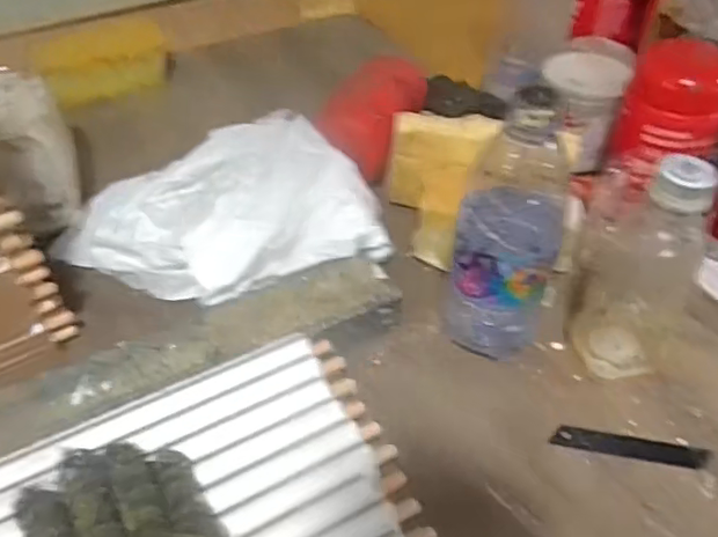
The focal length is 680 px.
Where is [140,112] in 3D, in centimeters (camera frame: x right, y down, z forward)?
(-22.3, -15.9, 69.3)

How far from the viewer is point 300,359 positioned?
434mm

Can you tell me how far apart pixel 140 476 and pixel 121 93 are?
0.477 m

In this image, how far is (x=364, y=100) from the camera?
0.599 m

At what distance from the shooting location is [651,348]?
1.510ft

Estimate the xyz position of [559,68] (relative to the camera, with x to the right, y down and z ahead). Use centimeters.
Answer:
(18.8, -18.7, 63.3)

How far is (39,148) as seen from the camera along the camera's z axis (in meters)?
0.511

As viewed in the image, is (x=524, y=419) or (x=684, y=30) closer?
(x=524, y=419)

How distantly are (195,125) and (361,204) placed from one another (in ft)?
0.814

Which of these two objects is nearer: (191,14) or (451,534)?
(451,534)

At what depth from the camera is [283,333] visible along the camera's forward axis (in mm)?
452

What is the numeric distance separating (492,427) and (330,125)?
29.4 cm

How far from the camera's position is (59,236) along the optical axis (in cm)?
55.5

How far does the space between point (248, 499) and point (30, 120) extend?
33.7cm

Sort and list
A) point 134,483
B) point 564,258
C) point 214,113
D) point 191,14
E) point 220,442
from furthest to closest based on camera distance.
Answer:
1. point 191,14
2. point 214,113
3. point 564,258
4. point 220,442
5. point 134,483

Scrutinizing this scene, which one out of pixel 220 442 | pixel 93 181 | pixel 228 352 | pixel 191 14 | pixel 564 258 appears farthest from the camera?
pixel 191 14

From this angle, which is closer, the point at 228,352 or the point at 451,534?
the point at 451,534

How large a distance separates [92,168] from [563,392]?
1.512 feet

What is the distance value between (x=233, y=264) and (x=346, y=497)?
7.07 inches

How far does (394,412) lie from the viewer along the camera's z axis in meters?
0.452

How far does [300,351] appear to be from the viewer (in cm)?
43.8

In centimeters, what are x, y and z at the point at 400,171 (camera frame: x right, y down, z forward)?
(3.4, -8.1, 56.7)

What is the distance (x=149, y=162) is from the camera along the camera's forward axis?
0.653 meters
